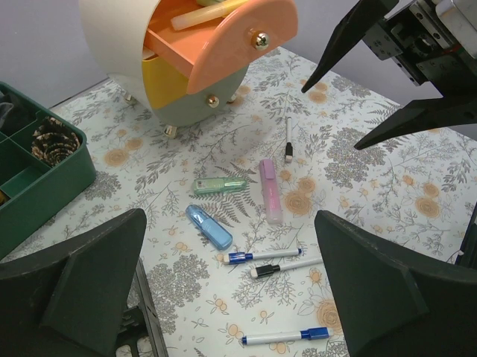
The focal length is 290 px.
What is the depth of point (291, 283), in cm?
39.4
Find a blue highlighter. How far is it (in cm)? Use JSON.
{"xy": [216, 233], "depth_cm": 41.4}
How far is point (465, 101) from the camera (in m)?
0.228
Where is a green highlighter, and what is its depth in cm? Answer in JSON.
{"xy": [216, 185], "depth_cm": 46.4}
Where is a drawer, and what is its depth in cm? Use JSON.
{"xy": [207, 51], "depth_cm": 32.4}
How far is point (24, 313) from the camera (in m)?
0.064
